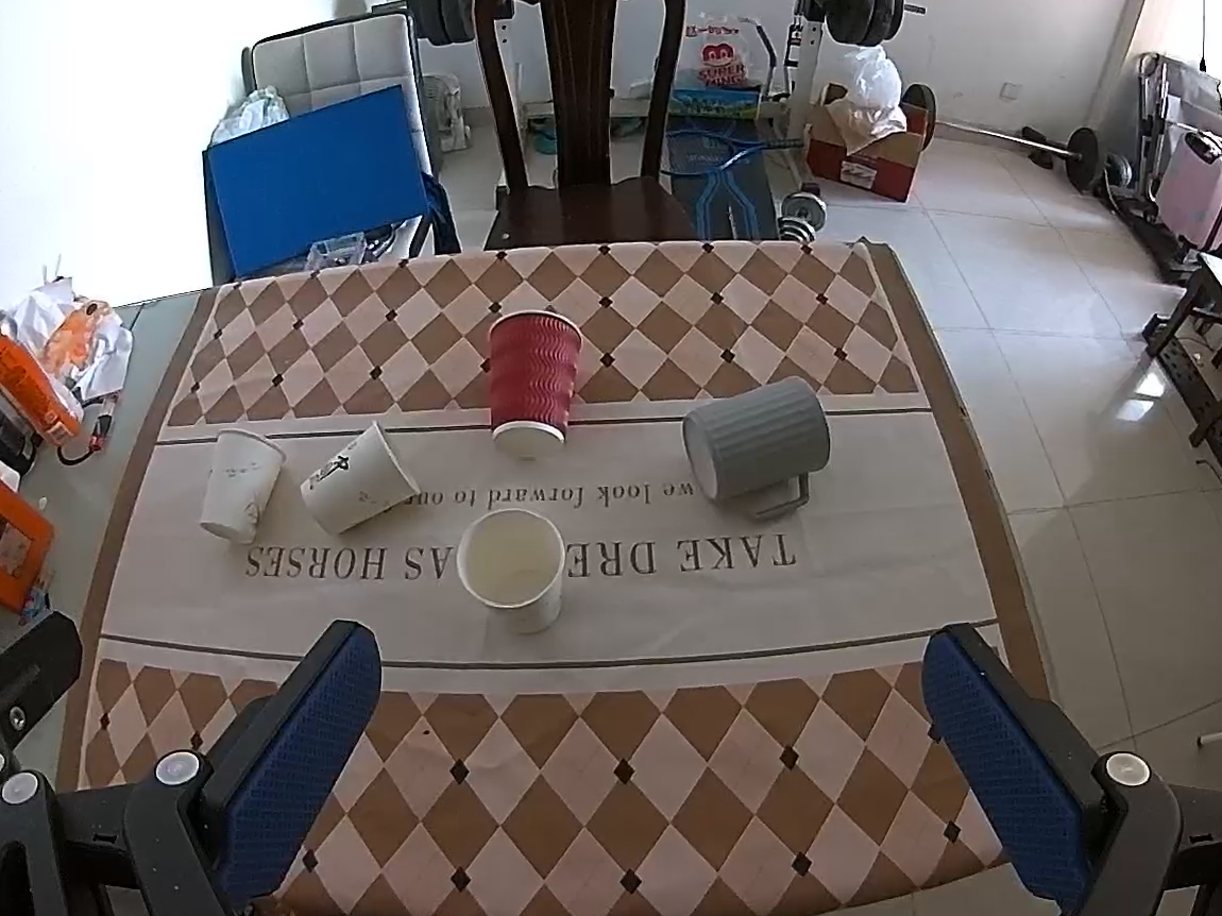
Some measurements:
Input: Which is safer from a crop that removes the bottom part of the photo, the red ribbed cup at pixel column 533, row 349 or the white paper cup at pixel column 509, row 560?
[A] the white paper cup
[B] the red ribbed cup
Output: [B]
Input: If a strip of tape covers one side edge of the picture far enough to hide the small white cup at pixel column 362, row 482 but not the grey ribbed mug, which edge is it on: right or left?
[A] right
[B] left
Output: [B]
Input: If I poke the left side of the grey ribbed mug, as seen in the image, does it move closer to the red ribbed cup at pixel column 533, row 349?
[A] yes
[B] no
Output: [B]
